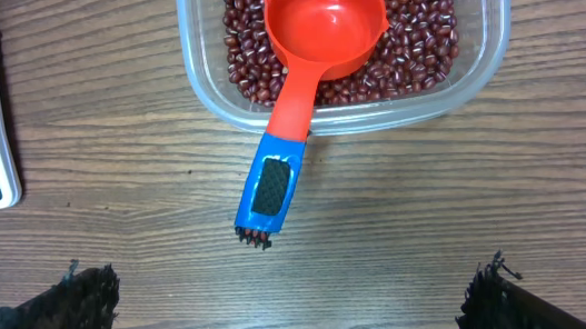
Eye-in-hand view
Q: Hey, which is nearer the camera, pixel (78, 232) or the red scoop at (321, 13)? Tell me briefly.
A: Pretty sure it's the red scoop at (321, 13).
Q: Between pixel (141, 130) and the red scoop at (321, 13), what's the distance? I need it in meters. Tell me briefly.
A: My estimate is 0.157 meters.
Q: What distance separates pixel (254, 76) from the camera? I need it in meters. Tell me briefly.
A: The camera is 0.216 meters from pixel (254, 76).
Q: Going by depth from the camera, is pixel (141, 130) the nearer one relative to pixel (529, 93)? Reply YES or NO.
A: NO
